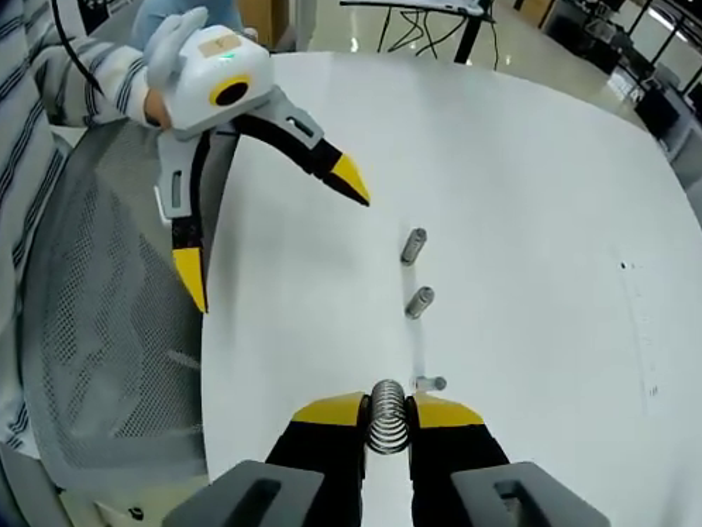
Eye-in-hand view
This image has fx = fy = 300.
**depth of the point at [502, 402]
Give it in inches. Round it. Just the number.**
10

**The point at [300, 286] — depth in inches? Round it. Just the number.**
12

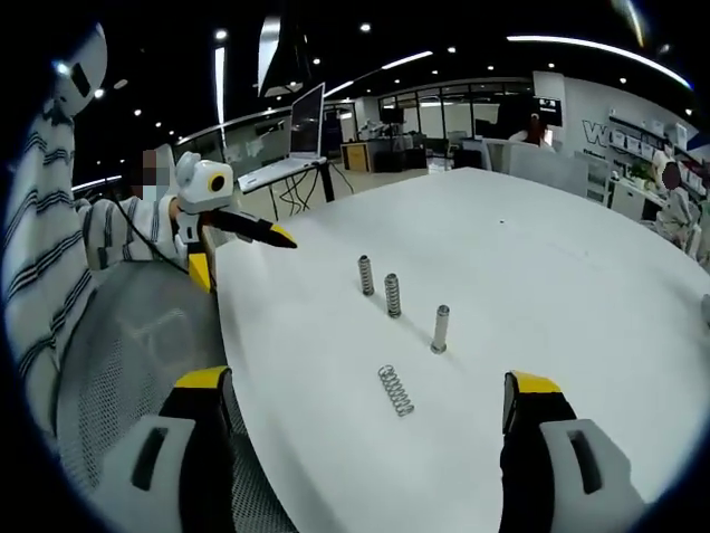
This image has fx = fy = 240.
**depth of the point at [372, 219]
Give it in inches. Round it. Just the number.**
22

**The point at [286, 319] — depth in inches? Round it. Just the number.**
12

